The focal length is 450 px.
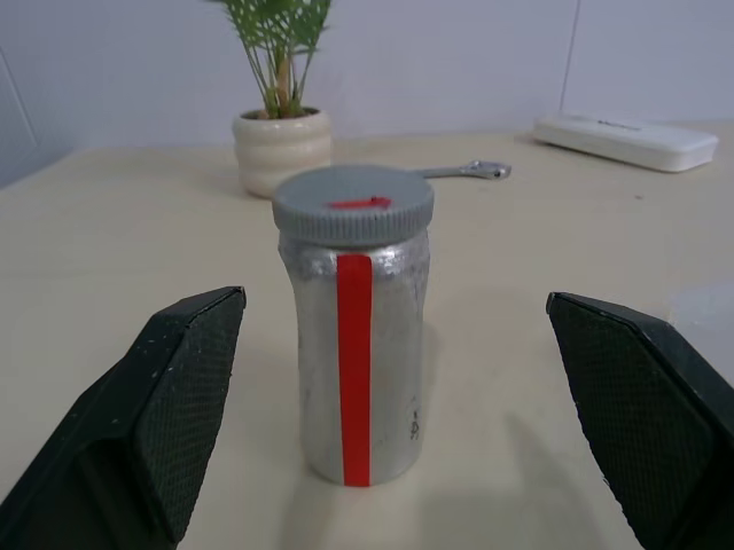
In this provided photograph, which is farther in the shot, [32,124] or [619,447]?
[32,124]

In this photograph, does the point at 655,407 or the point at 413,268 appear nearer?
the point at 655,407

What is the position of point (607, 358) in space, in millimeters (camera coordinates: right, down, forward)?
(42, 14, 79)

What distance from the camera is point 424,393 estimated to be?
0.208 m

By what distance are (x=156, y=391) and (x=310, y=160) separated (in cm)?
41.6

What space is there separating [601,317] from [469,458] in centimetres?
11.6

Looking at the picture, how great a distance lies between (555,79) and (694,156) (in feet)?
0.713

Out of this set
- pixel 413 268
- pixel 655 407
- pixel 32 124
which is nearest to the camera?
pixel 655 407

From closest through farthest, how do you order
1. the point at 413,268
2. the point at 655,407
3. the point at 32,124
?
1. the point at 655,407
2. the point at 413,268
3. the point at 32,124

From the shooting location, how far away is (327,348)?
0.142 meters

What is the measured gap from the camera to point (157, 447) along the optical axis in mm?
61

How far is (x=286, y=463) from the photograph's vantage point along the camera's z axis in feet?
0.582

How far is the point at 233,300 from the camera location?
3.73 inches

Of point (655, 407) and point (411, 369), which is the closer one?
point (655, 407)

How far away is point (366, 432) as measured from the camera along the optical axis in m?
0.156

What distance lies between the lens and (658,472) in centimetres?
6.6

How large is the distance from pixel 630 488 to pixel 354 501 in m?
0.112

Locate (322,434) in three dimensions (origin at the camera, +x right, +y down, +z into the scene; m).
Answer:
(-0.016, 0.057, 0.162)

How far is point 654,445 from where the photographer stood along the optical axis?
67 millimetres

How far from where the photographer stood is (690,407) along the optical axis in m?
0.061

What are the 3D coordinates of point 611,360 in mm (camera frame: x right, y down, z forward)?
(42, 15, 77)

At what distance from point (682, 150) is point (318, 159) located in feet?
1.386
